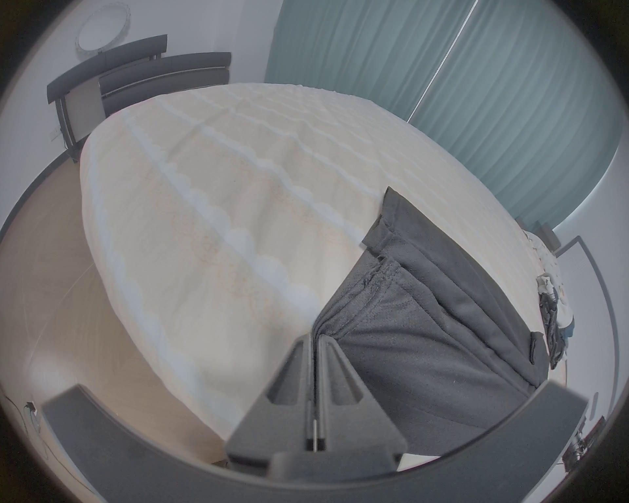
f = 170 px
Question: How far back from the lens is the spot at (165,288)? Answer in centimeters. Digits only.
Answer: 7.6

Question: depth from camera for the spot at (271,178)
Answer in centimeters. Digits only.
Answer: 14.9

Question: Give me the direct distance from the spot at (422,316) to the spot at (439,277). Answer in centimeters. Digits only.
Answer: 4.9

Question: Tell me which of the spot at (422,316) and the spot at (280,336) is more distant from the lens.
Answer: spot at (422,316)

